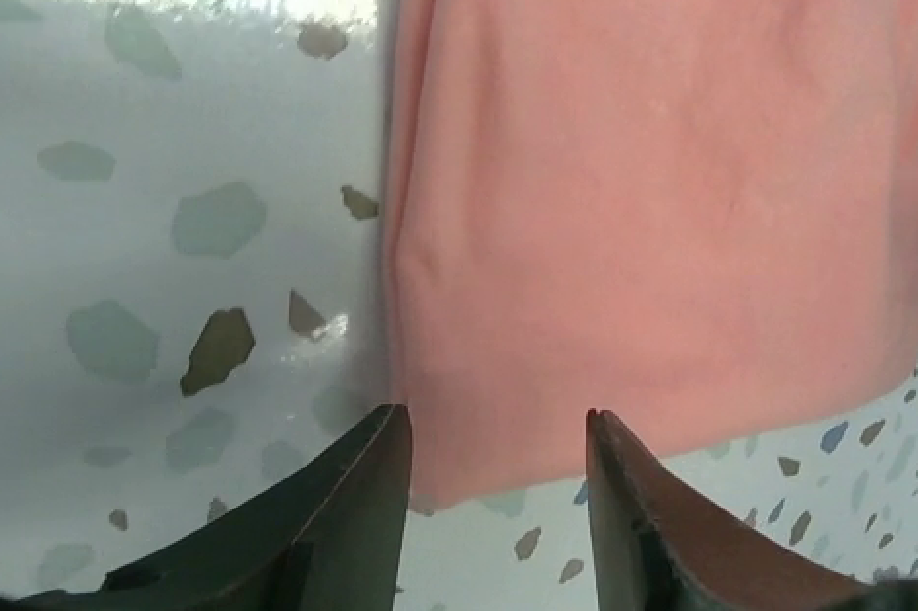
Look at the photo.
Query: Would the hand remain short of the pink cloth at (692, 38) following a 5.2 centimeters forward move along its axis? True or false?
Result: True
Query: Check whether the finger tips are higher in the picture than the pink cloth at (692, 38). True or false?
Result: False
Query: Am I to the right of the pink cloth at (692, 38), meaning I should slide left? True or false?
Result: False
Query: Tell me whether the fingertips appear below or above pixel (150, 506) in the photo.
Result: Above
